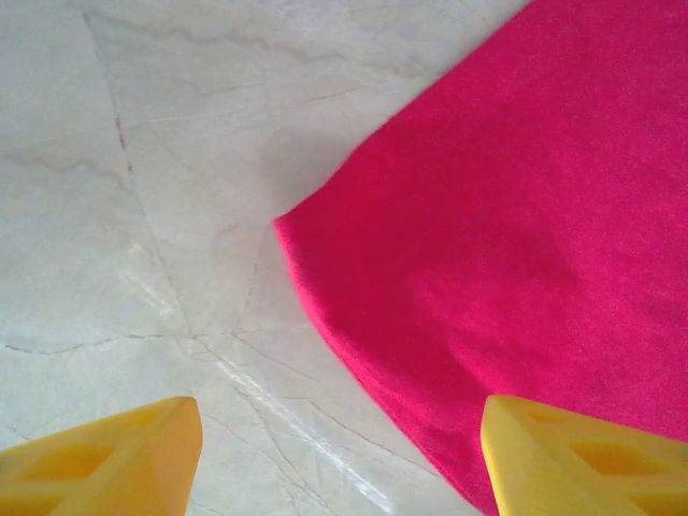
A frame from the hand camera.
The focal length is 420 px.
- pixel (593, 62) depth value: 14.2 cm
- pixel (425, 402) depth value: 15.7 cm
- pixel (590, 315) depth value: 15.5 cm
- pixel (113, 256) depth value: 14.3 cm
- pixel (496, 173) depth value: 14.6 cm
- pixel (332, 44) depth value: 13.5 cm
